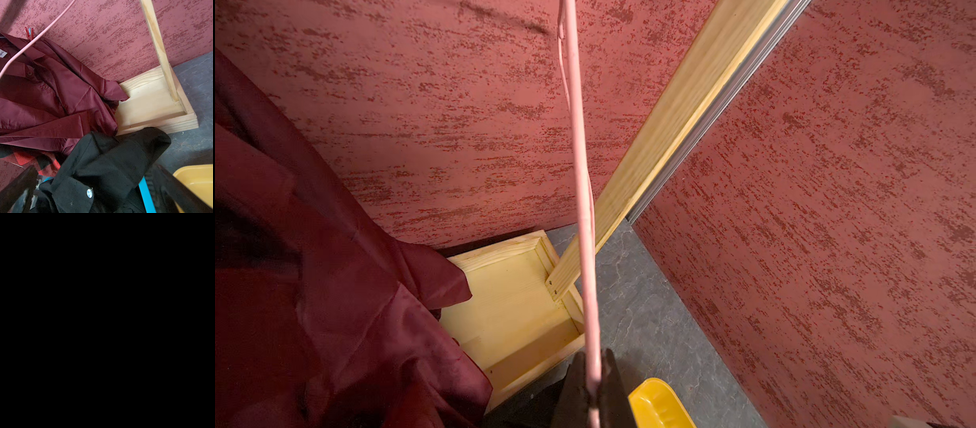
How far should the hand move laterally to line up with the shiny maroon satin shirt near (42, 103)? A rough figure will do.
Left by 164 millimeters.
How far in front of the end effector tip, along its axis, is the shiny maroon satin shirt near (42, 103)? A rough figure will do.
281 millimeters.
